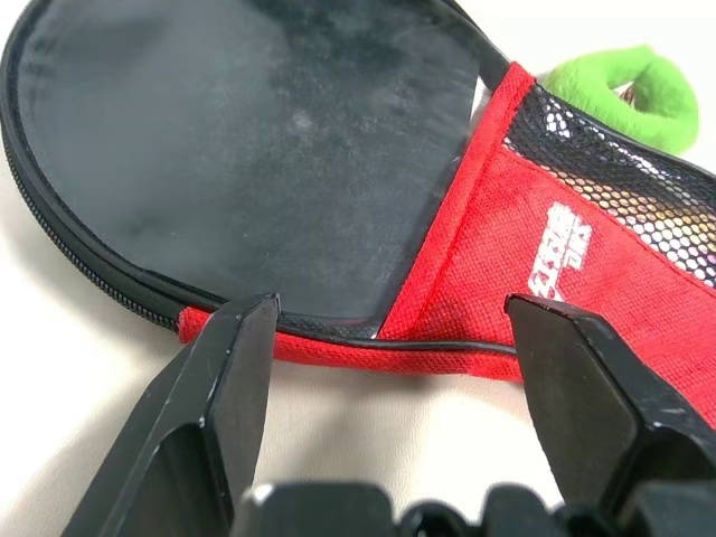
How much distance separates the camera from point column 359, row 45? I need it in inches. About 6.8 inches.
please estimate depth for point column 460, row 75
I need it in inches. The depth is 7.1 inches.
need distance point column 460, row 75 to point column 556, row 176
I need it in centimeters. About 6.0 centimeters.
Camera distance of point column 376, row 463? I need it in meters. That's 0.114 meters.
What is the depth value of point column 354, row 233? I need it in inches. I'd estimate 5.2 inches.
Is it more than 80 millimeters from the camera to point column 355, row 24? Yes
